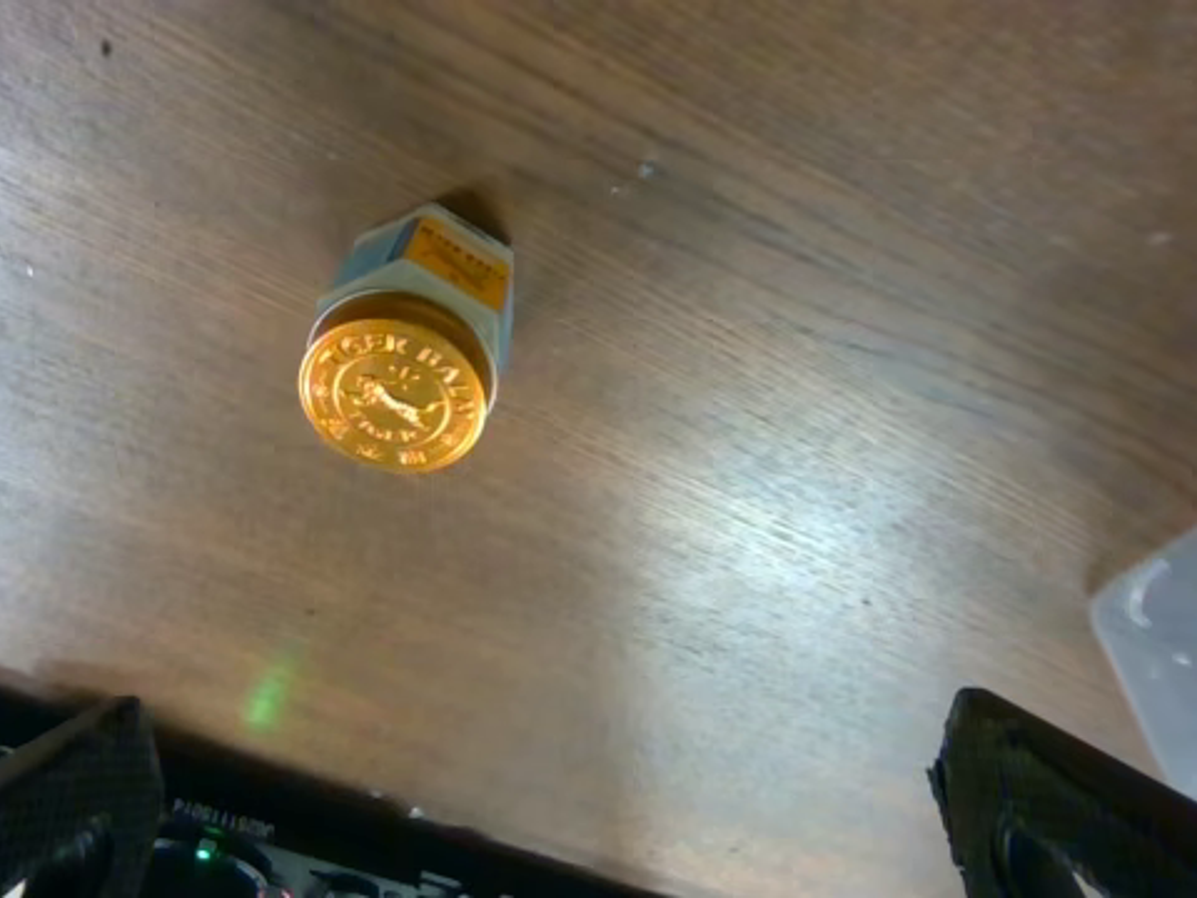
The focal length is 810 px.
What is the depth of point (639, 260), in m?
0.196
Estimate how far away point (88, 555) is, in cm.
28.6
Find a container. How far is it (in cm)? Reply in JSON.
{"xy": [400, 372], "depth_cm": 16.0}
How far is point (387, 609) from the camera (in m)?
0.290
